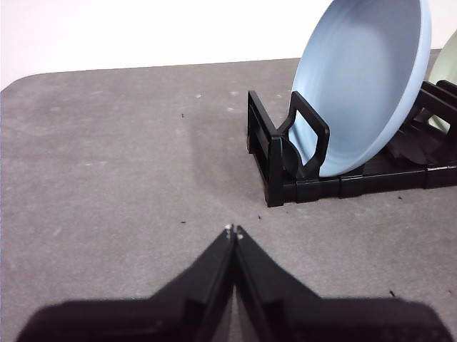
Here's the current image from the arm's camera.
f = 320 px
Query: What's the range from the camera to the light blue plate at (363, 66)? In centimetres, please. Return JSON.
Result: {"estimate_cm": 32.9}
